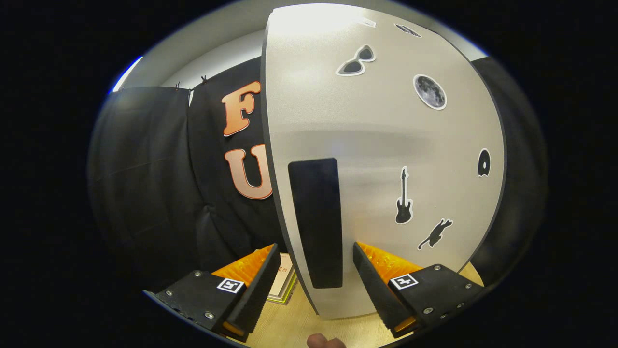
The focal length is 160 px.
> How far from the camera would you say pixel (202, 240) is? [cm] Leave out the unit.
67.0
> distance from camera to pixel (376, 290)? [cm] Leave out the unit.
7.6
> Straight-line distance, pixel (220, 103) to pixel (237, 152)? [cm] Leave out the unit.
35.0
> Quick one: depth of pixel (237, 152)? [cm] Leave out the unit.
65.8
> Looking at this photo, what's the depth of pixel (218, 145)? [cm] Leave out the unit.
68.0
